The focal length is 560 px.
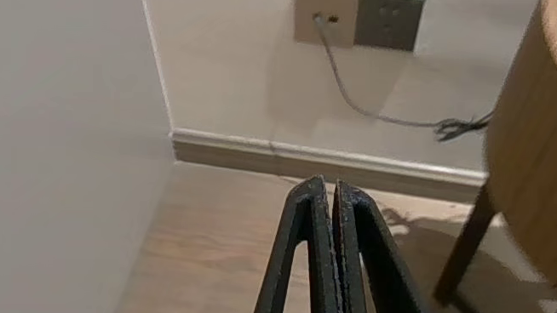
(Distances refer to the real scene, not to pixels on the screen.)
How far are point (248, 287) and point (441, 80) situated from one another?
43.7cm

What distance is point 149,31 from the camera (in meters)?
0.867

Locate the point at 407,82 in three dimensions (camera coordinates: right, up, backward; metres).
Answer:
(0.193, 0.109, -0.843)

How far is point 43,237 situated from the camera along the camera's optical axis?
64.2 centimetres

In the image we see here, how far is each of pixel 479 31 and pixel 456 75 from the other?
0.077 m

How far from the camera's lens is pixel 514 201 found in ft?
1.457

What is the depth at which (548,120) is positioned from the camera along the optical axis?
0.392m

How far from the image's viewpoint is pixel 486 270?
906 millimetres

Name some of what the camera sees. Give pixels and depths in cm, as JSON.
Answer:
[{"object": "floor", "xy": [181, 310], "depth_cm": 86.3}]

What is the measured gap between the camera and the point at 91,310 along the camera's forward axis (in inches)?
30.66

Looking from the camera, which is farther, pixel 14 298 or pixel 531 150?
pixel 14 298

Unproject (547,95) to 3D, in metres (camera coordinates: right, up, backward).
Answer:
(0.187, 0.042, -0.391)

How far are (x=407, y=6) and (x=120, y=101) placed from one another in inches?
16.16

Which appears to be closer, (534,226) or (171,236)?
(534,226)

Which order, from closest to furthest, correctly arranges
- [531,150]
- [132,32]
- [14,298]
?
1. [531,150]
2. [14,298]
3. [132,32]

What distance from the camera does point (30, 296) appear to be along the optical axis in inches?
24.61

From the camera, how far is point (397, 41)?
2.581ft

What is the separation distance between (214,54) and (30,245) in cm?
40.7
